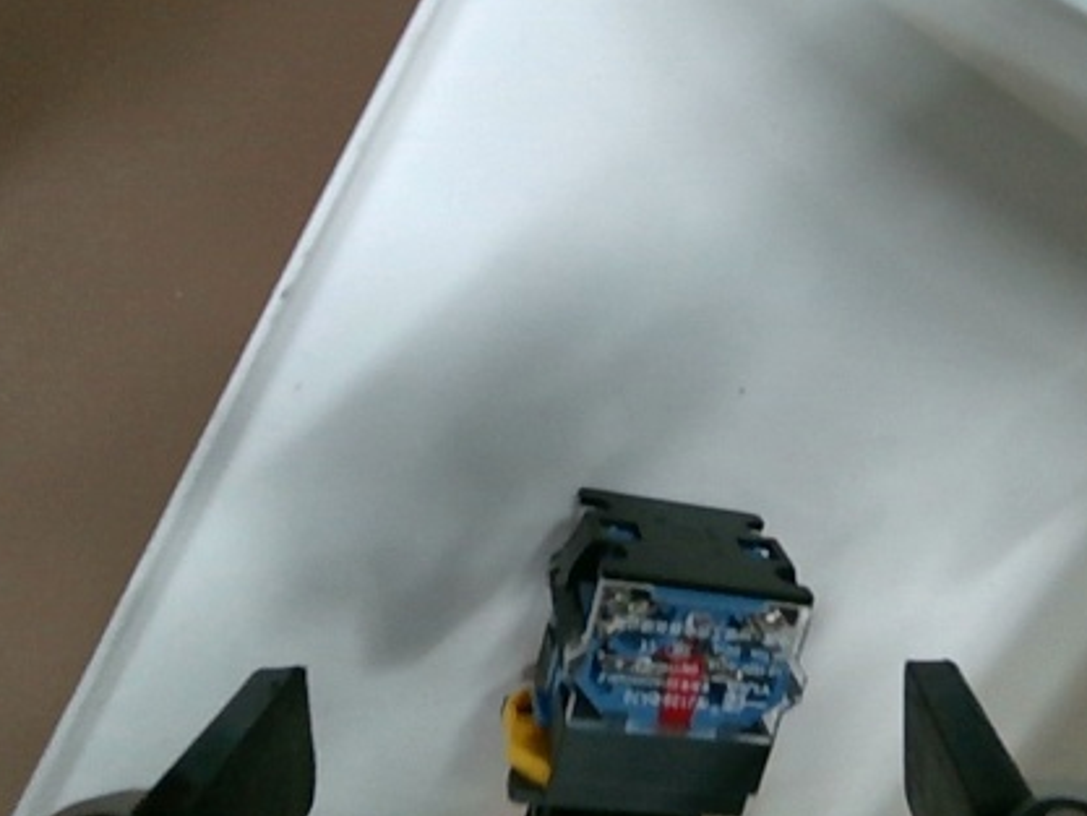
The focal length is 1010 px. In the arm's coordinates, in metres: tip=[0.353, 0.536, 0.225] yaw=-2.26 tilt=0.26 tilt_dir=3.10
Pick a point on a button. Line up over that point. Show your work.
Button: at (660, 689)
Going straight down, the gripper lands at: (607, 681)
Gap right in the picture ≈ 0.007 m
Gap up in the picture ≈ 0.006 m
Picture right, in the arm's axes = (cos(yaw), sin(yaw)) = (cos(-2.26), sin(-2.26)) = (-0.636, -0.772)
Picture up, in the arm's axes = (-sin(yaw), cos(yaw)) = (0.772, -0.636)
Move = gap right × picture right + gap up × picture up = 0.007 × (-0.636, -0.772) + 0.006 × (0.772, -0.636) = (0.000, -0.009) m
Goal = tip + move = (0.353, 0.536) + (0.000, -0.009) = (0.353, 0.527) m
Distance to move = √(0.000² + (-0.009)²) = 0.009 m
Lined up before the move (within 0.02 m)? 0.009 < 0.02, so yes
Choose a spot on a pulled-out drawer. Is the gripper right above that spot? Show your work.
Pulled-out drawer: at (694, 285)
Going straight down, the gripper lands at: (607, 681)
Gap right in the picture ≈ 0.017 m
Gap up in the picture ≈ 0.062 m
Picture right, in the arm's axes = (cos(yaw), sin(yaw)) = (cos(-2.26), sin(-2.26)) = (-0.636, -0.772)
Picture up, in the arm's axes = (-sin(yaw), cos(yaw)) = (0.772, -0.636)
Move = gap right × picture right + gap up × picture up = 0.017 × (-0.636, -0.772) + 0.062 × (0.772, -0.636) = (0.037, -0.053) m
Goal = tip + move = (0.353, 0.536) + (0.037, -0.053) = (0.390, 0.483) m
Distance to move = √(0.037² + (-0.053)²) = 0.065 m
Lined up (within 0.02 m)? 0.065 ≥ 0.02, so no
